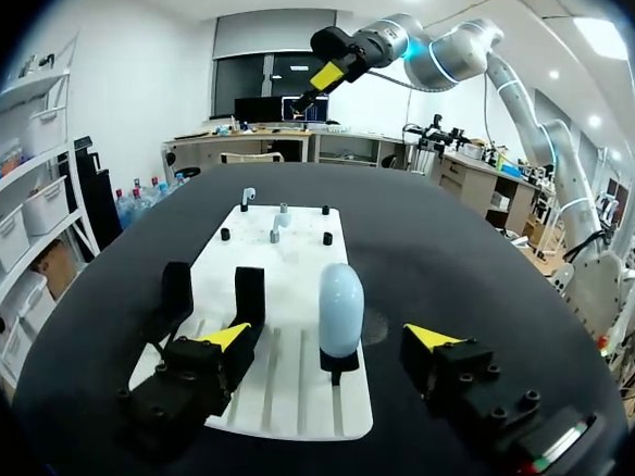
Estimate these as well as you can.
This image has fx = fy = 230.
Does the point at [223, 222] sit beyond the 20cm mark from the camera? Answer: Yes
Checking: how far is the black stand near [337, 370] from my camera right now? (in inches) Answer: Approximately 4.1in
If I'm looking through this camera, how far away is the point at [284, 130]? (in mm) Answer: Approximately 2140mm
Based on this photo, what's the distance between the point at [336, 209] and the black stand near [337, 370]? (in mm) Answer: Approximately 286mm
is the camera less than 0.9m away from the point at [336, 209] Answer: Yes
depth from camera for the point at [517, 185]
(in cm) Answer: Approximately 149.0cm
